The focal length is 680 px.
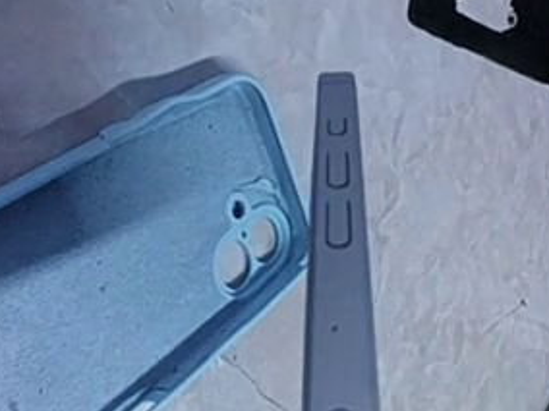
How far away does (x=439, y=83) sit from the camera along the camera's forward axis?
1.144 feet

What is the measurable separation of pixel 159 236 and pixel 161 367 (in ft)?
0.131

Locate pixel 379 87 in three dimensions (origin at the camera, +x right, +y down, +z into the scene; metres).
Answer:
(0.048, -0.053, 0.304)

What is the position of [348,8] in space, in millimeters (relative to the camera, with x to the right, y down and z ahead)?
(32, -86, 289)

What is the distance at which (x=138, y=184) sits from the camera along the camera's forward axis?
0.201 m

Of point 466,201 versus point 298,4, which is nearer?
point 298,4

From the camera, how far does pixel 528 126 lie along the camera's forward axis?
0.448 meters

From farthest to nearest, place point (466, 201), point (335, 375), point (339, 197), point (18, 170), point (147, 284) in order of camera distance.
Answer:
point (466, 201) → point (147, 284) → point (18, 170) → point (339, 197) → point (335, 375)

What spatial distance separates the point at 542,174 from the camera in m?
0.465

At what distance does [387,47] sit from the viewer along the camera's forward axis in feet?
1.020

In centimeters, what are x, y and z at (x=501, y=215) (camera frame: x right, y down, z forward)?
(14.0, 0.7, 40.8)

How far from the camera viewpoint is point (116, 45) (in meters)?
0.197

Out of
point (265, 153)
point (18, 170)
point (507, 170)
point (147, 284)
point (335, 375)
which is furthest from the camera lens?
point (507, 170)

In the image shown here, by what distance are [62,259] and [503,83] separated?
327 millimetres

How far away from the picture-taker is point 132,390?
19.3 cm

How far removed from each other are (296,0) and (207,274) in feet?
0.379

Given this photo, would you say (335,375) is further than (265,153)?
No

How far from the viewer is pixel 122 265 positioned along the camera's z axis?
19.5 cm

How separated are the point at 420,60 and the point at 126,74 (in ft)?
0.602

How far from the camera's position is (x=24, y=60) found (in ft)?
0.569

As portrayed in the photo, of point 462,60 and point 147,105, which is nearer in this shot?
point 147,105

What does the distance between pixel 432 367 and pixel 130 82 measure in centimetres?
21.8

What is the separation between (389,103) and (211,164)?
4.72 inches
